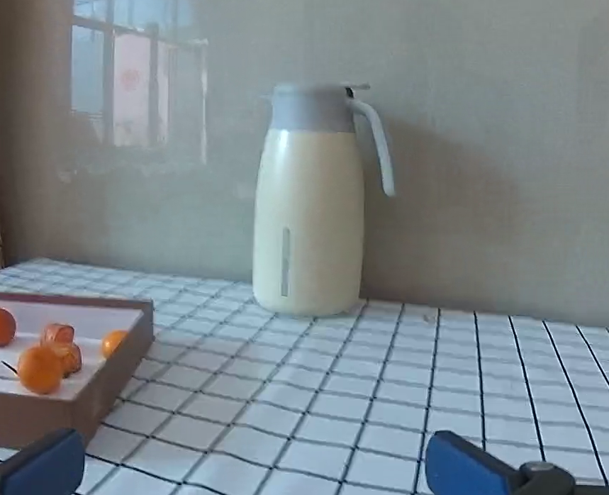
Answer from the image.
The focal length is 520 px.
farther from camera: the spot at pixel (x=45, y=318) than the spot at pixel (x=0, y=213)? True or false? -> False
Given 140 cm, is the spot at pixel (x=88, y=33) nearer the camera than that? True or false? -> True
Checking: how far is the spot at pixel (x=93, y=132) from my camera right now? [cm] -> 81.4 cm
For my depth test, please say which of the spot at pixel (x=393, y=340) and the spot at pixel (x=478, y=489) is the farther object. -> The spot at pixel (x=393, y=340)
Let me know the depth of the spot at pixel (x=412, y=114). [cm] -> 67.8 cm
